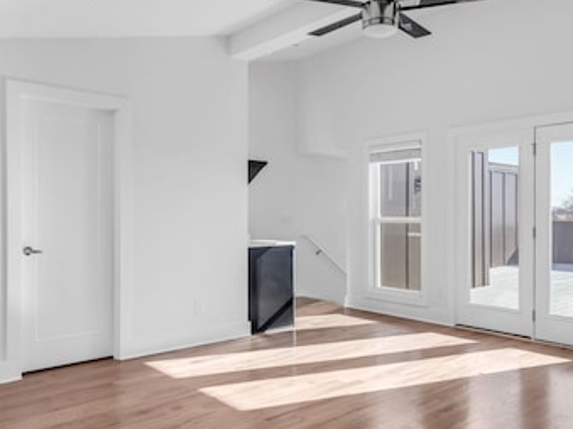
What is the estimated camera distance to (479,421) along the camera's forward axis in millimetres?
3522

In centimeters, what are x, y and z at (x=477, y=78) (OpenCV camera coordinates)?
(197, -141, 598)

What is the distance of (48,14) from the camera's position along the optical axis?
12.8 feet

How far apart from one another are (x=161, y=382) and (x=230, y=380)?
50 centimetres

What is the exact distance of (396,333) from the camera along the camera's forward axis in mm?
5980

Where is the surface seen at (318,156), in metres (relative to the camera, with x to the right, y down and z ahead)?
(0.45, -0.82, 8.22)

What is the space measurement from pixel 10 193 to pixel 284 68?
4.79 m

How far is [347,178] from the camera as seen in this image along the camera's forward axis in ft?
25.0

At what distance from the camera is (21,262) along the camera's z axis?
445cm

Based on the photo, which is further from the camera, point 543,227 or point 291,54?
point 291,54

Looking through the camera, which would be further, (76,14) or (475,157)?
(475,157)

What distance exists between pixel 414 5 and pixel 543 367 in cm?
301

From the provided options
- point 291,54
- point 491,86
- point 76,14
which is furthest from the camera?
point 291,54

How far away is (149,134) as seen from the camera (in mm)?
5188

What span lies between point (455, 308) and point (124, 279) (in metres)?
3.45

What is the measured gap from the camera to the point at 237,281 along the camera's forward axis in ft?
19.2

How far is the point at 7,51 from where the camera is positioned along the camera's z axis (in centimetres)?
433

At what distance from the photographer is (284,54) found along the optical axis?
26.1 ft

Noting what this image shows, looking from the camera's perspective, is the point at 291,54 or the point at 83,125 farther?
the point at 291,54

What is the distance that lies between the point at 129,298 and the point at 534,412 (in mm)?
3220

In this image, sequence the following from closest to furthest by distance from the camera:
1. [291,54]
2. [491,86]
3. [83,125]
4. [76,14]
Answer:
[76,14] < [83,125] < [491,86] < [291,54]

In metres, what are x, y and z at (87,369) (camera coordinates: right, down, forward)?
(-1.57, 1.21, 4.75)

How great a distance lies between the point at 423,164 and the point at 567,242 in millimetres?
1801
